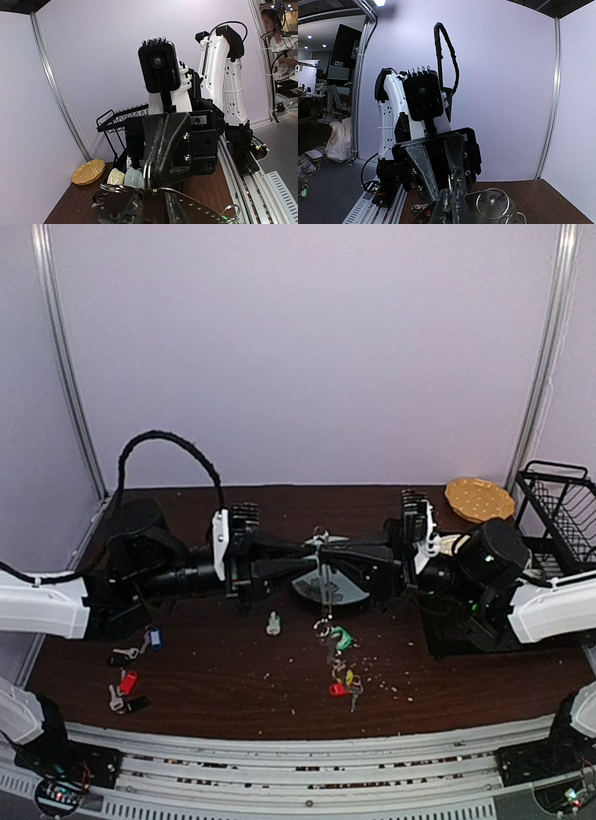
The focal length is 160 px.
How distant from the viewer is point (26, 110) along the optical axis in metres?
0.569

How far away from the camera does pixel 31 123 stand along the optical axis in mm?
580

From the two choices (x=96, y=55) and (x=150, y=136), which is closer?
(x=150, y=136)

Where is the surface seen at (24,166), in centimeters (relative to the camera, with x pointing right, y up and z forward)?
(-50.3, -21.4, 48.6)

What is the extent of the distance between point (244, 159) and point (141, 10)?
0.701 metres

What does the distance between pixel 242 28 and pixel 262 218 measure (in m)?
0.672

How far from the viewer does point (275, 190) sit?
303 millimetres

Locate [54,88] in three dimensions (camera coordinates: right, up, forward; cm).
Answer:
(-50.9, 13.0, 75.5)

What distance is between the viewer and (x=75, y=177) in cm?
70.9

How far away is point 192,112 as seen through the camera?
16.9 centimetres

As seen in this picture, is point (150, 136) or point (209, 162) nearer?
point (150, 136)

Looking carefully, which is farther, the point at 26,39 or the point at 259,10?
the point at 26,39

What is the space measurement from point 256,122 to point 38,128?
1011 millimetres

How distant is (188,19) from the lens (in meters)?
0.570

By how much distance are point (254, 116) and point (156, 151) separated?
72.0 centimetres

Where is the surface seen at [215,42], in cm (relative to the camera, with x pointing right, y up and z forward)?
(15.0, 15.9, 32.1)

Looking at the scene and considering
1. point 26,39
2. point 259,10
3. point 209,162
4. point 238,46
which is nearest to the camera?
point 209,162

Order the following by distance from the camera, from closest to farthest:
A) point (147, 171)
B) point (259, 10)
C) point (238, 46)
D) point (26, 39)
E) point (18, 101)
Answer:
point (147, 171)
point (238, 46)
point (259, 10)
point (18, 101)
point (26, 39)

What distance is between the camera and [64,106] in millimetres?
790

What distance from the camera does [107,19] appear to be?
2.036ft

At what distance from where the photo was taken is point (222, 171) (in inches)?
18.45

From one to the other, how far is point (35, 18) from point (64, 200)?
3.114 feet

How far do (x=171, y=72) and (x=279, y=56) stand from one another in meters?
0.680
